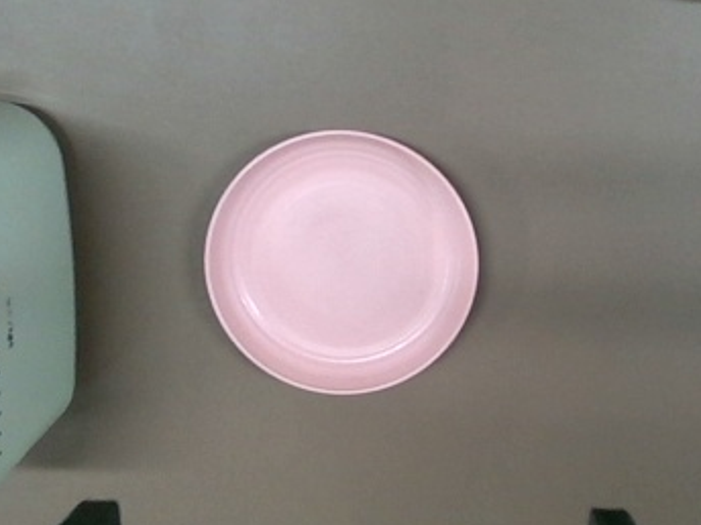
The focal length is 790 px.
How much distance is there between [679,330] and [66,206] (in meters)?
0.468

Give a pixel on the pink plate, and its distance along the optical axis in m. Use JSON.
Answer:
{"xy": [341, 263], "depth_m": 0.598}

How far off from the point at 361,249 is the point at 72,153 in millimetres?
222

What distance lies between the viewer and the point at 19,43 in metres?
0.570

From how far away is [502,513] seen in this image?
64.3cm

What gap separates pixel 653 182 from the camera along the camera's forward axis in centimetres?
57.3

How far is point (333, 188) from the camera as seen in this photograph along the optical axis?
58.4cm

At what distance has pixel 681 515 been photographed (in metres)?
0.636

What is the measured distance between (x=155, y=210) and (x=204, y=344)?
0.360ft

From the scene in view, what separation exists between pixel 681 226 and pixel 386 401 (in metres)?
0.264

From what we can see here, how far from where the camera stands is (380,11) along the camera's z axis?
55.4 cm

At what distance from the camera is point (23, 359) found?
20.38 inches

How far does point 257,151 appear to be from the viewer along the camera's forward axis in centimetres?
58.2

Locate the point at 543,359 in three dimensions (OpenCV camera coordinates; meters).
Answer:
(0.151, 0.075, 0.610)

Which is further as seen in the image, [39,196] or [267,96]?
[267,96]

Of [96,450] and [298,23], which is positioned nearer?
[298,23]

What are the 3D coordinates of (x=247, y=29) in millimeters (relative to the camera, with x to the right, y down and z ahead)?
(-72, -165, 561)

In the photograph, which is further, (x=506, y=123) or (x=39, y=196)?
(x=506, y=123)
